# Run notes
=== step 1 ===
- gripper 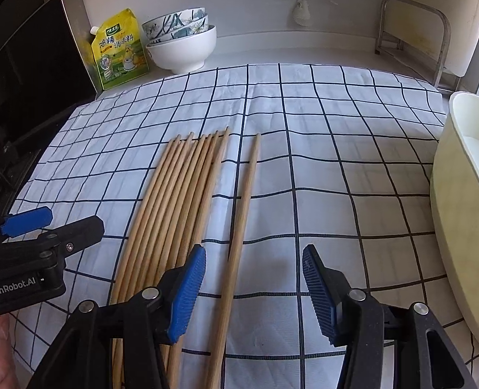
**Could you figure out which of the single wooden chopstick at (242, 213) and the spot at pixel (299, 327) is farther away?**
The single wooden chopstick at (242, 213)

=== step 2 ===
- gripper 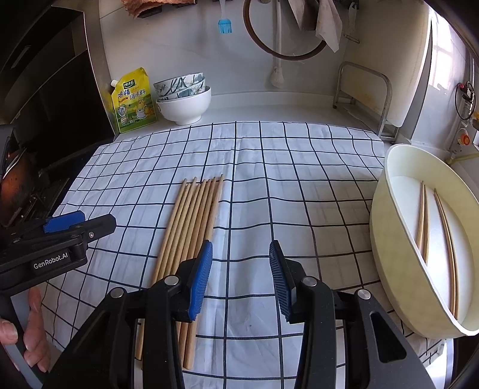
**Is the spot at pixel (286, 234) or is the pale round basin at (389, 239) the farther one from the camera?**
The spot at pixel (286, 234)

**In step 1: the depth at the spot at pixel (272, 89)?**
278 mm

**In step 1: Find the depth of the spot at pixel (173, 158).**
215 mm

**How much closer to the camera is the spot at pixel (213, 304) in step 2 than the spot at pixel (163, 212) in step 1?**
26 mm

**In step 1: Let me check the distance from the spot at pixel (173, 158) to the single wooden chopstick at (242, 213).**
99 mm

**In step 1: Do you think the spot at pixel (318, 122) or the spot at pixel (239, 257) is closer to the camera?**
The spot at pixel (239, 257)

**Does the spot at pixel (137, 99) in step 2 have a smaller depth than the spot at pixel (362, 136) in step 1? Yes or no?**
No

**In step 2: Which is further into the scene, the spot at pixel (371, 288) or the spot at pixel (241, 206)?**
The spot at pixel (241, 206)

